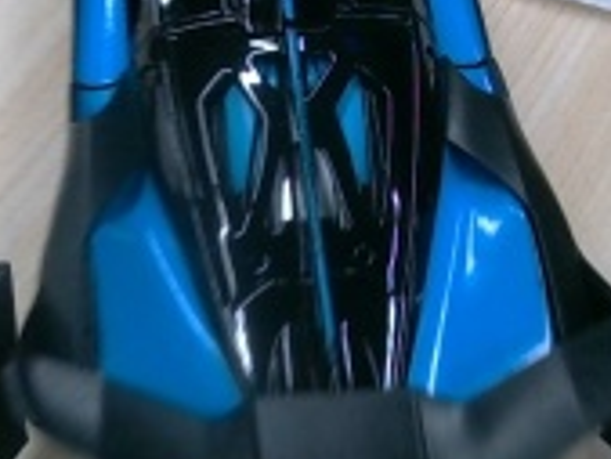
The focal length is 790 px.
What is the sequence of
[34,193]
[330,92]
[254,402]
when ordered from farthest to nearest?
[34,193] → [330,92] → [254,402]

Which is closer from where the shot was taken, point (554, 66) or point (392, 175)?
point (392, 175)

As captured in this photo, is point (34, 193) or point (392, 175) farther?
point (34, 193)

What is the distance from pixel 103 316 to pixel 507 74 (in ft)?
0.31

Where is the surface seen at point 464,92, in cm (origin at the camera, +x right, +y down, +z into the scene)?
(2.1, -1.9, 11.0)

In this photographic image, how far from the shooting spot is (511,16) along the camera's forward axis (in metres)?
0.16

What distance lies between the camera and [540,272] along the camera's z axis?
9.1 centimetres

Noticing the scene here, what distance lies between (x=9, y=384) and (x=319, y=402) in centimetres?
3.2

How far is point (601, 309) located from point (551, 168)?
58mm

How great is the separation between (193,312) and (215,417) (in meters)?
0.01

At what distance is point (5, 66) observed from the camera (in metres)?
0.14

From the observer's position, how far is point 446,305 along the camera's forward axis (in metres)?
0.09

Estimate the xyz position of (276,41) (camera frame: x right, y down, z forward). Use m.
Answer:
(-0.004, -0.025, 0.104)

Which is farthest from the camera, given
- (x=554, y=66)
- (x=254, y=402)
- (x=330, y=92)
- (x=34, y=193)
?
(x=554, y=66)

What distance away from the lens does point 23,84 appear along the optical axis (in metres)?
0.14

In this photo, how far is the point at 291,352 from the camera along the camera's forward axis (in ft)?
0.29

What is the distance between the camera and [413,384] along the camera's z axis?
0.09 m

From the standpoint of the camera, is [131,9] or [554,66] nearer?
[131,9]

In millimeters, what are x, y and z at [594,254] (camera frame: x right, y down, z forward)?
(46, 4, 130)

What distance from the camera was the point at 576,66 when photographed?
0.15m

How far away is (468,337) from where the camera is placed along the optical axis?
0.09 meters

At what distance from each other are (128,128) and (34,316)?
0.03 m

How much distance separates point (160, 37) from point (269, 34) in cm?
1.5
